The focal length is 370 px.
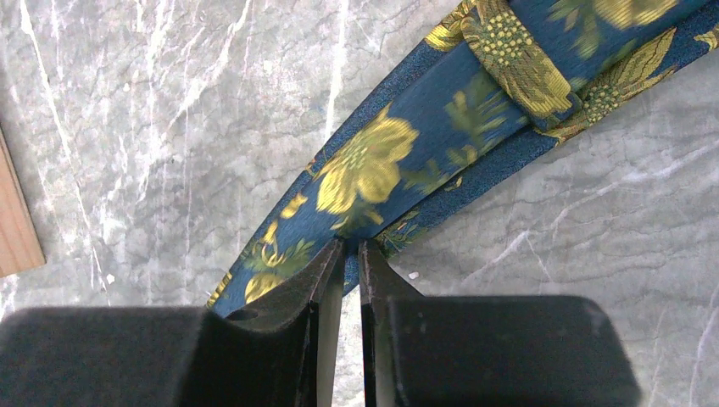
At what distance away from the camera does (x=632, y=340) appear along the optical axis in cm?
12.2

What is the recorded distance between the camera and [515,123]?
0.368ft

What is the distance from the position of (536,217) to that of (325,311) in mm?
82

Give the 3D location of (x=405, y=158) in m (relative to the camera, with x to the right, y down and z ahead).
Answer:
(0.013, -0.014, 0.122)

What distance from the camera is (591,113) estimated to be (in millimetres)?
109

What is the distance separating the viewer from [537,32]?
10.3cm

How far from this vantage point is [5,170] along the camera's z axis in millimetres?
247

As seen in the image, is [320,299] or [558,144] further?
[558,144]

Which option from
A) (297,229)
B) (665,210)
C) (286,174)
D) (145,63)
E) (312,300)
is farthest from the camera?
(145,63)

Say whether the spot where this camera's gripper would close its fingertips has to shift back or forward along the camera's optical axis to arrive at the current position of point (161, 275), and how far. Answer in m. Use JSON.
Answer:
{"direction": "forward", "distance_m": 0.063}

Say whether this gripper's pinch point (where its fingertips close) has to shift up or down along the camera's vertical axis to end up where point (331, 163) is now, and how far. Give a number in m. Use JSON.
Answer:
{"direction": "up", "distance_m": 0.033}

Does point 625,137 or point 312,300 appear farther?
point 625,137

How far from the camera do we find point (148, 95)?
0.622ft

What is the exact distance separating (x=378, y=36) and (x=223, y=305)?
135 millimetres

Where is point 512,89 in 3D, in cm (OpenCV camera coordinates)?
(4.3, -3.3, 10.7)

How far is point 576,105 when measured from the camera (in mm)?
105

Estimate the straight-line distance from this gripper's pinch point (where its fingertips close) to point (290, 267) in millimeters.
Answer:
26

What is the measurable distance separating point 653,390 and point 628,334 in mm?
21

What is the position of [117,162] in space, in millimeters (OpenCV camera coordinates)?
(-143, -23, 209)

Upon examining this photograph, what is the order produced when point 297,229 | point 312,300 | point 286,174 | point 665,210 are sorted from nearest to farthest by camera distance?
point 312,300
point 665,210
point 297,229
point 286,174

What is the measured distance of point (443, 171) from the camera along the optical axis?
0.123 m

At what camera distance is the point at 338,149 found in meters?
0.136

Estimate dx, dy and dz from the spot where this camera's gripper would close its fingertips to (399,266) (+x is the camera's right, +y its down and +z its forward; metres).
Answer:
(0.019, 0.008, 0.002)

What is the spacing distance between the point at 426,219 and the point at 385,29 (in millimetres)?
72

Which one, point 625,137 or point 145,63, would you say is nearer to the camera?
point 625,137

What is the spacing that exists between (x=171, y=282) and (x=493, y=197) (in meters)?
0.182

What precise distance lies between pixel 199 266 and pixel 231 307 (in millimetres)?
43
